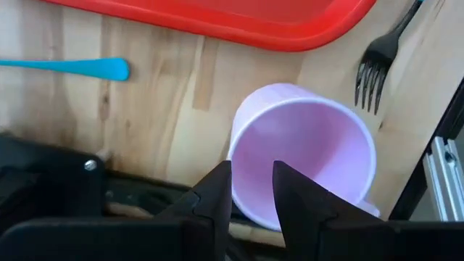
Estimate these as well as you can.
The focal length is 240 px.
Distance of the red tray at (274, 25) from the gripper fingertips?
13.5 cm
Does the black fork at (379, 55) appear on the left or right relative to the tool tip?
Right
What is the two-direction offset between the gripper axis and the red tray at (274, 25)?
2.3 cm to the right, 7.3 cm up
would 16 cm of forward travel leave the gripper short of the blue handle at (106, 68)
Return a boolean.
False
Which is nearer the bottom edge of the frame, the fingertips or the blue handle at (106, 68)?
The fingertips
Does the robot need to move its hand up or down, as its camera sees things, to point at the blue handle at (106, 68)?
Up
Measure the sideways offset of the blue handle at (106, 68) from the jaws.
12.2 cm to the left
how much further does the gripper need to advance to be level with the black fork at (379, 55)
11.2 cm
